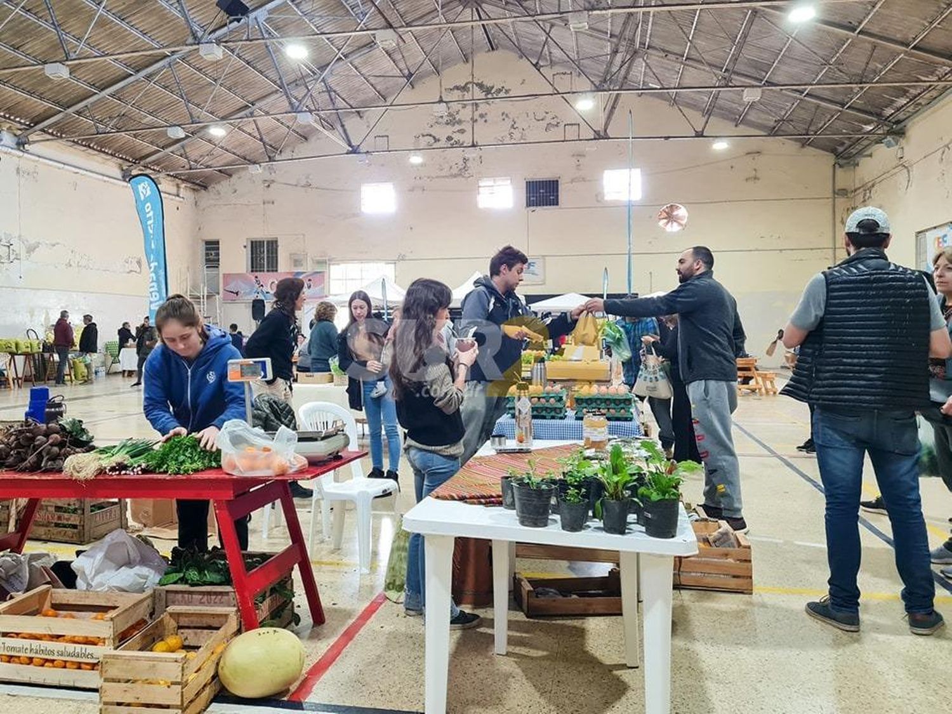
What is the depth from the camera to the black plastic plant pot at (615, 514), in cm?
164.8
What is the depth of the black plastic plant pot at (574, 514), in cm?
167.3
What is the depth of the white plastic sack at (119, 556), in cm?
251.6
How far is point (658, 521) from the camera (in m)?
1.600
